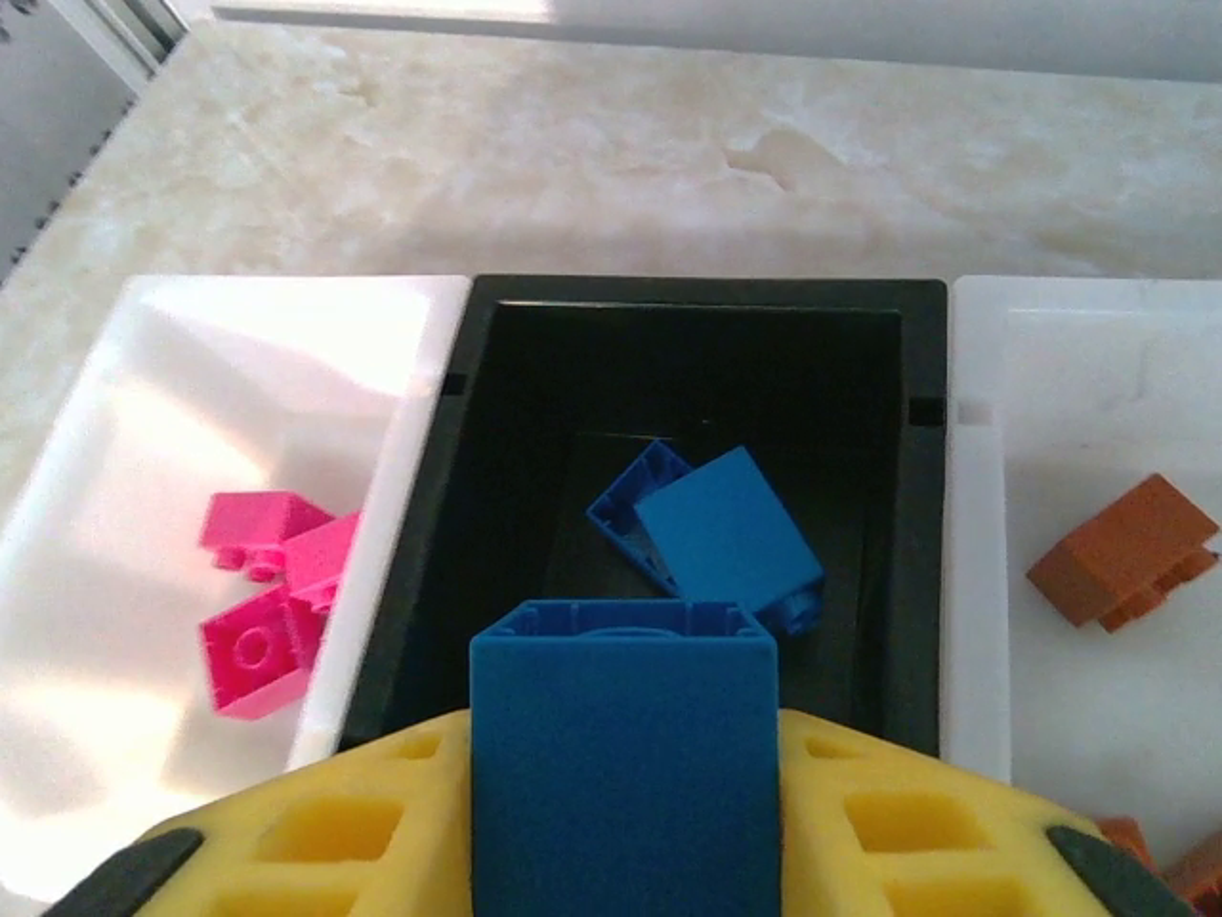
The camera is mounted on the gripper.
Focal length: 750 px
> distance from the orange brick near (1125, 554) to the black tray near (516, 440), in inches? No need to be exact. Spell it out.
Six inches.
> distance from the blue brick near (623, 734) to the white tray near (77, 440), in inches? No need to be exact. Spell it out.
Nine inches.
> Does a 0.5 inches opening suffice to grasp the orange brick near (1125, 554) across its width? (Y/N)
N.
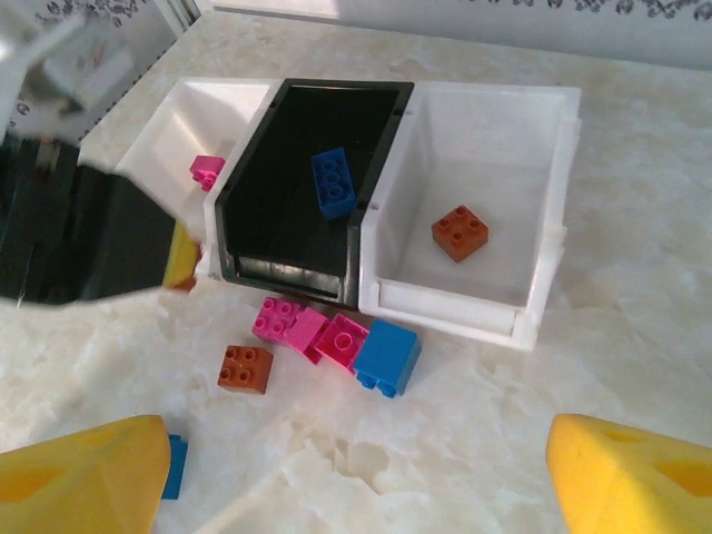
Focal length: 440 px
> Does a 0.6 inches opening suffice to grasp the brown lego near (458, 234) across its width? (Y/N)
N.
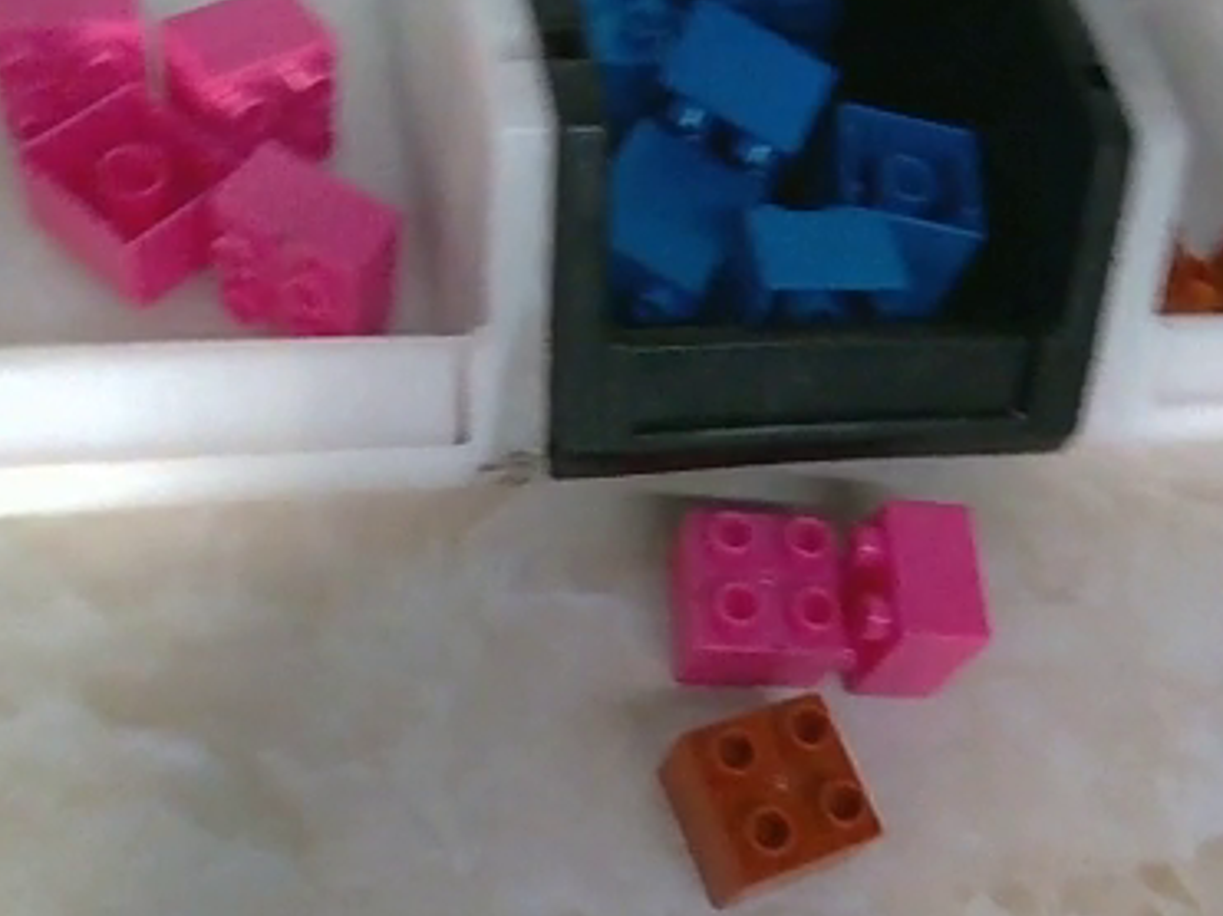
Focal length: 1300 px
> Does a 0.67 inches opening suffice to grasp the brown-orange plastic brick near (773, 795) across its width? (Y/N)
N.
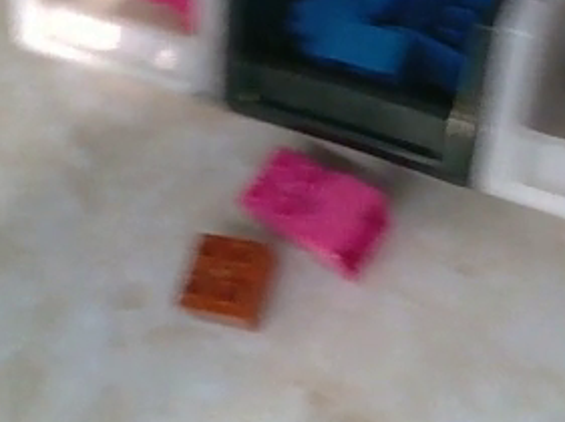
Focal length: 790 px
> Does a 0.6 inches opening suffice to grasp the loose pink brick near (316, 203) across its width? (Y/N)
N.
